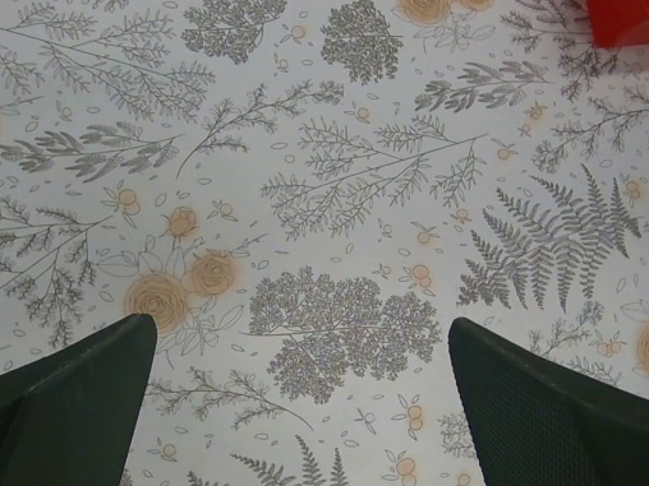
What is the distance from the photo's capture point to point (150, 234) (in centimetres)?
32.0

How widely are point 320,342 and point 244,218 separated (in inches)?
3.79

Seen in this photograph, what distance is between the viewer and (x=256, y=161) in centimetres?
33.8

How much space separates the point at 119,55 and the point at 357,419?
0.947ft

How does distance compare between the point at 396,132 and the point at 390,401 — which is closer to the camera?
the point at 390,401

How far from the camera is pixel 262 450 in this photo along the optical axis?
1.039ft

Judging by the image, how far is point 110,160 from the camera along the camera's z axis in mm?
321

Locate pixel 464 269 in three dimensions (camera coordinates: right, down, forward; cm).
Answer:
(9.8, 1.9, 35.6)

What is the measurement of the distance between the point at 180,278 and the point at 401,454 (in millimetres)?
189

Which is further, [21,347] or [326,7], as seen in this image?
[326,7]

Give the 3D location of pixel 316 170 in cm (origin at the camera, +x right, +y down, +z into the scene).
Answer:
(-0.6, -4.9, 34.5)

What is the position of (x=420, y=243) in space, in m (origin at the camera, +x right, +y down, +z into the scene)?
(0.067, 0.000, 0.353)

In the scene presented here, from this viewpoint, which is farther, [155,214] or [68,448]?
[155,214]

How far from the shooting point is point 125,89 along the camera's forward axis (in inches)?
12.92

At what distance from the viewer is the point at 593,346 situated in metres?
0.37

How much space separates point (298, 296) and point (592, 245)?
0.730 ft

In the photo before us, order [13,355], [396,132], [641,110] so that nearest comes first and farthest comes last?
[13,355] → [396,132] → [641,110]

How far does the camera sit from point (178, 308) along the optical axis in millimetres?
318

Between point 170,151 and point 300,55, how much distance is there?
112 millimetres

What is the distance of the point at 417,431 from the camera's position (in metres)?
0.34

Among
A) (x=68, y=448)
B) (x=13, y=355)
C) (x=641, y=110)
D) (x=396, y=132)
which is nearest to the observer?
(x=68, y=448)

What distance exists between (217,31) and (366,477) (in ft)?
1.04

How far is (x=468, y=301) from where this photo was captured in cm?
35.4
